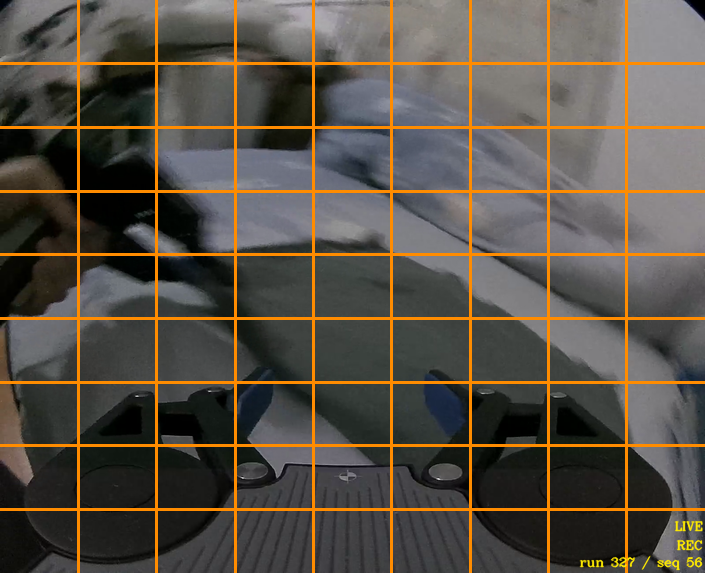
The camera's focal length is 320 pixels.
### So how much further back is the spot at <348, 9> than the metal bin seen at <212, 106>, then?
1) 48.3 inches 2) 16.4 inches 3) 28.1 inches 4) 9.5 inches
4) 9.5 inches

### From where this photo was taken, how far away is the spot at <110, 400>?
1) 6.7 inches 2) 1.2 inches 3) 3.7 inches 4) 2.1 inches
1) 6.7 inches

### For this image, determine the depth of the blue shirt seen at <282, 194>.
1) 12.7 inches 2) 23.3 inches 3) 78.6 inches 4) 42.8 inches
2) 23.3 inches

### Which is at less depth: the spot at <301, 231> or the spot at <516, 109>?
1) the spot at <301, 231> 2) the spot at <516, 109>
1) the spot at <301, 231>

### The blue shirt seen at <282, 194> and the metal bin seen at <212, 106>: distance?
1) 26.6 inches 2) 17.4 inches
1) 26.6 inches

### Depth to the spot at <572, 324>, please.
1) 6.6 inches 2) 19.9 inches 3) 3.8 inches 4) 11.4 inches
2) 19.9 inches

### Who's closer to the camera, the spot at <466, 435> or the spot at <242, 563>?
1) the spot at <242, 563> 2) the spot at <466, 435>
1) the spot at <242, 563>

